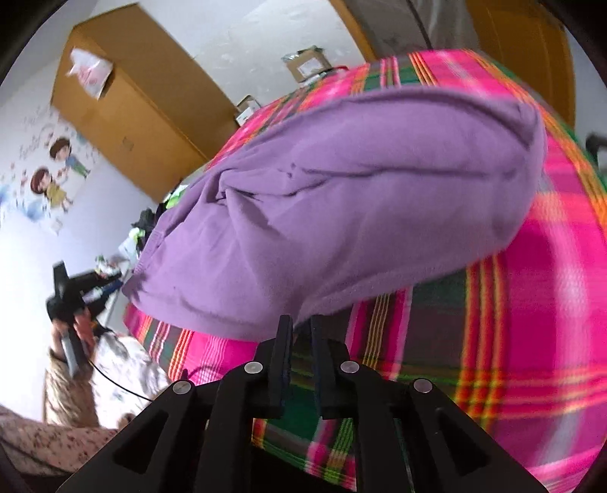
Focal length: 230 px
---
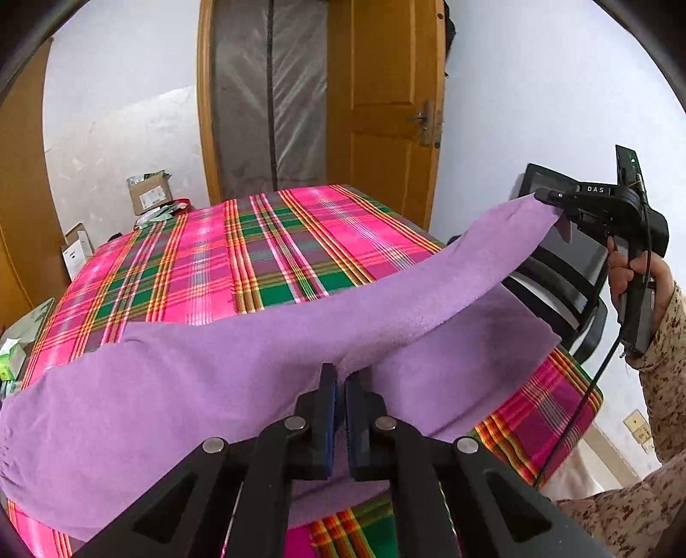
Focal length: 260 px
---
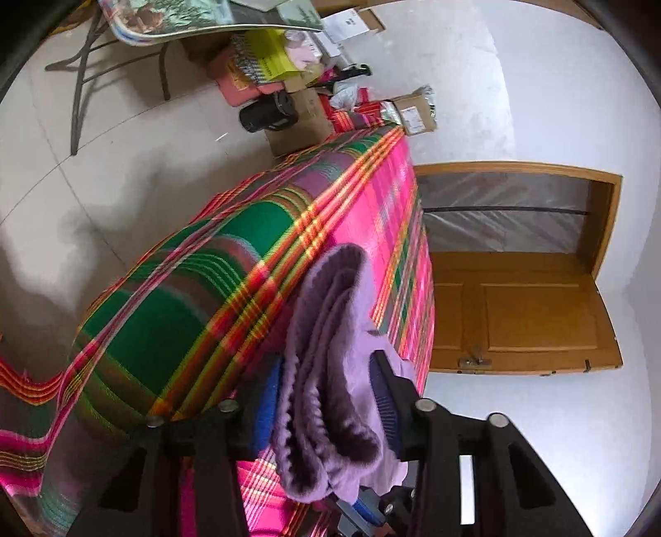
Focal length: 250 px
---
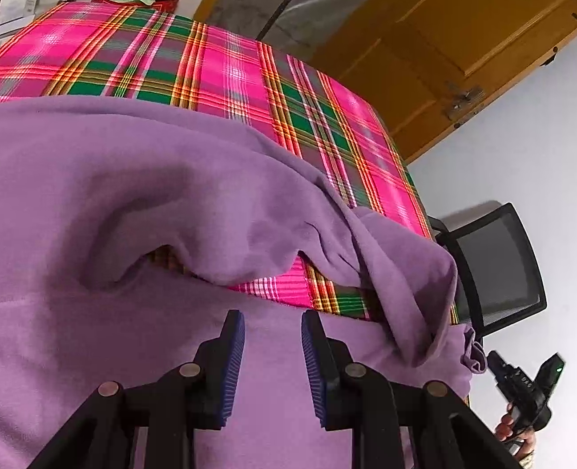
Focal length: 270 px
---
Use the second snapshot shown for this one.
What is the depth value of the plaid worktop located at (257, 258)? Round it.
38 cm
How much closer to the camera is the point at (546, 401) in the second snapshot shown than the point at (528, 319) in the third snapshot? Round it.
98 cm
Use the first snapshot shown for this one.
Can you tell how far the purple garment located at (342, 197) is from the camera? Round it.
19 cm
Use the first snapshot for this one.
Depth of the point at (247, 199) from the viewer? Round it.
27 cm
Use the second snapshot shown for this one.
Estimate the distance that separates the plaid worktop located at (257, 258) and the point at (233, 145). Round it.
143 cm
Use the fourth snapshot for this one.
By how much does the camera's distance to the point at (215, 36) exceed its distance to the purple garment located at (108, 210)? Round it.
22 cm
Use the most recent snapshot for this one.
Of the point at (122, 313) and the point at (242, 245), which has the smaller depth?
the point at (122, 313)
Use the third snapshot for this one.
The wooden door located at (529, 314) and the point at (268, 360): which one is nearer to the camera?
the point at (268, 360)
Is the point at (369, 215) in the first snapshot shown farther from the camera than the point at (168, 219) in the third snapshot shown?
no
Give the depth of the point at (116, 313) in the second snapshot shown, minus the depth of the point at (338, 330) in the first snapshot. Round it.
13 cm
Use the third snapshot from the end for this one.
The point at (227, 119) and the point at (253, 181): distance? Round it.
48 cm
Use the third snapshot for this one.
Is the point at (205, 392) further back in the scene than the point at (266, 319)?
no
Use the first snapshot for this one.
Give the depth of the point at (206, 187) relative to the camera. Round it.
34 cm
